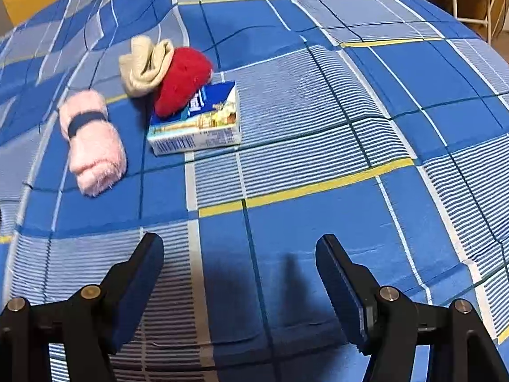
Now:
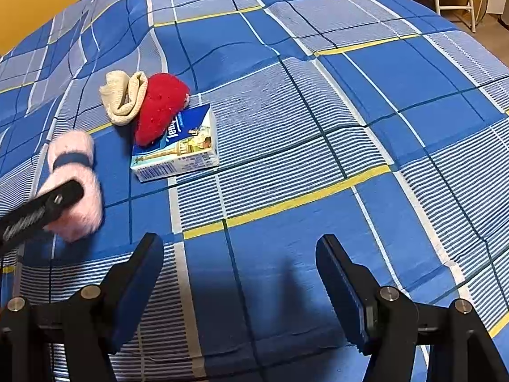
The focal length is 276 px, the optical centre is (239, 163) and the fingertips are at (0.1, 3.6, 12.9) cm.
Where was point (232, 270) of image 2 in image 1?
[250, 253]
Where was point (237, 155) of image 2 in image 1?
[260, 135]
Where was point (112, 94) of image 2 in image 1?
[136, 59]
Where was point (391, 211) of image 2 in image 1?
[414, 204]
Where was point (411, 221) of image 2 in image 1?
[432, 216]
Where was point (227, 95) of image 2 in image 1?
[252, 75]
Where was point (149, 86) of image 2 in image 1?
[175, 55]
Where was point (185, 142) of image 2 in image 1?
[208, 116]
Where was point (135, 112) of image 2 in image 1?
[159, 79]
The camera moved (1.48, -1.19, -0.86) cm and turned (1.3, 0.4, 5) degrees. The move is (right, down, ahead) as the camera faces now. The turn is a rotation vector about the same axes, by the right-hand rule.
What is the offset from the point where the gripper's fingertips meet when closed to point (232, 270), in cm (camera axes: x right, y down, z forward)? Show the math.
In image 1: (250, 253)
Lens distortion: small
Without the rotation = (250, 253) rotated by (-1.3, -0.4, -5) degrees = (256, 259)
Disparity in x = 256 - 232 = 24 px
Pixels from centre = 256 - 239 = 17 px
Depth = (focal length * move right - pixels from centre * move ahead) / disparity = (276 * 1.48 - 17 * (-0.86)) / 24 = (408.48 - (-14.62)) / 24 = 423.1 / 24 = 17.6 cm
Right of the camera ~ -0.4 cm
Down from the camera ~ 7.2 cm
Offset = (right, down, depth) - fingertips = (-0.4, 7.2, 17.6) - (0.1, 3.6, 12.9) = (-0.5, 3.6, 4.7) cm
Is that point where the fingertips would close? no
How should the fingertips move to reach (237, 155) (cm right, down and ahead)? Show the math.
In image 1: (260, 135)
Lens distortion: small
Without the rotation = (260, 135) rotated by (-1.3, -0.4, -5) degrees = (256, 140)
Disparity in x = 256 - 237 = 19 px
Pixels from centre = 256 - 239 = 17 px
Depth = (focal length * move right - pixels from centre * move ahead) / disparity = (276 * 1.48 - 17 * (-0.86)) / 19 = (408.48 - (-14.62)) / 19 = 423.1 / 19 = 22.3 cm
Right of the camera = (x - centre x) * depth / focal length = (237 - 239) * 22.3 / 276 = -0.2 cm
Down from the camera = (y - centre y) * depth / focal length = (155 - 163) * 22.3 / 276 = -0.6 cm
Offset = (right, down, depth) - fingertips = (-0.2, -0.6, 22.3) - (0.1, 3.6, 12.9) = (-0.3, -4.2, 9.4) cm
Is that point where the fingertips would close? no
